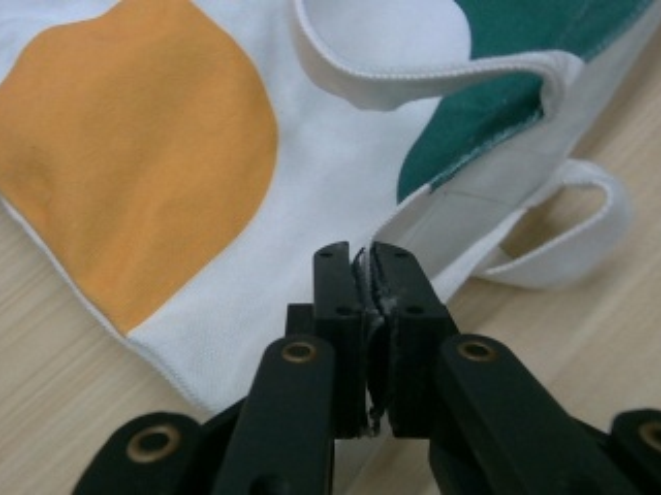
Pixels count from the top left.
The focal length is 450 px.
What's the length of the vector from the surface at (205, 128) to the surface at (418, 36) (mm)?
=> 98 millimeters.
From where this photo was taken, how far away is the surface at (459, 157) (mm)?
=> 143 millimeters.
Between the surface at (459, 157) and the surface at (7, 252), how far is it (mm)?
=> 198 millimeters.
